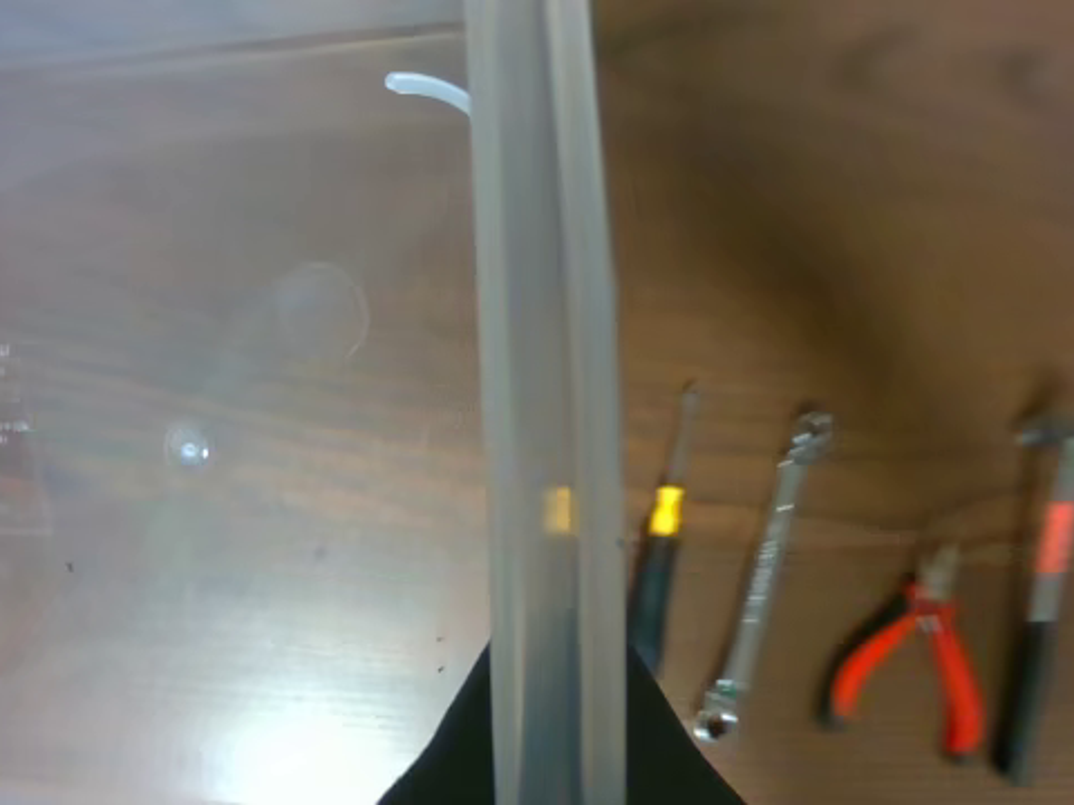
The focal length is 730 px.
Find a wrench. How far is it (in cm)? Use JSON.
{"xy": [719, 716], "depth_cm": 35.3}
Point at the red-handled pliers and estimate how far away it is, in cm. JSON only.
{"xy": [922, 611], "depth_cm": 36.6}
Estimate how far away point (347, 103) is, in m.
0.355
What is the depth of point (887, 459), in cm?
37.3
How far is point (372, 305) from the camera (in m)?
0.350
